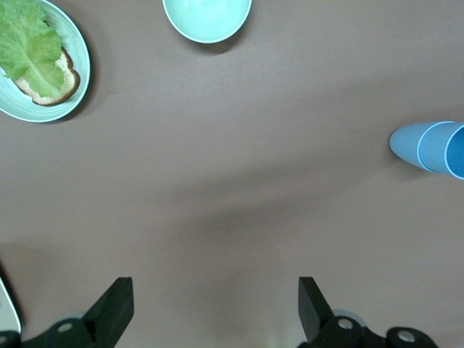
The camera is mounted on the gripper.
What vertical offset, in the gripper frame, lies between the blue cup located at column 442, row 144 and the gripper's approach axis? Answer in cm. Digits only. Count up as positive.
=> 8.7
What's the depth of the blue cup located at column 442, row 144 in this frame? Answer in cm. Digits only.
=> 37.7
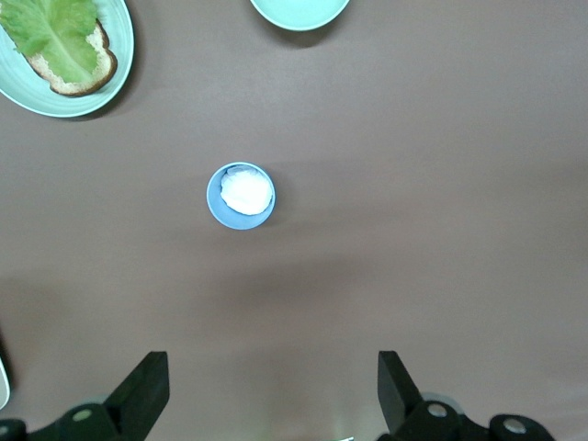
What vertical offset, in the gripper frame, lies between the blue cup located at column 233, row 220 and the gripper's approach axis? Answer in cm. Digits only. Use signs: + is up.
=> 3.8
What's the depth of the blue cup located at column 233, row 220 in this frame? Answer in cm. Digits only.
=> 50.4
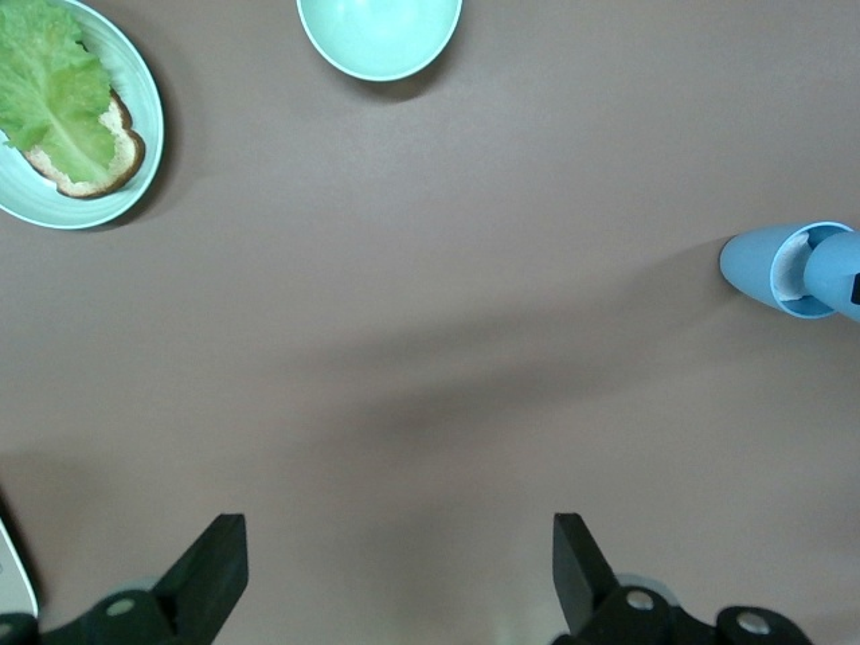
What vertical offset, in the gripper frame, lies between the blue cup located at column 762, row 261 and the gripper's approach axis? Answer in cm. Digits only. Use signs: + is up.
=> 9.5
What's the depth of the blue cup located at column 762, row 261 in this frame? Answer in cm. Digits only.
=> 44.2
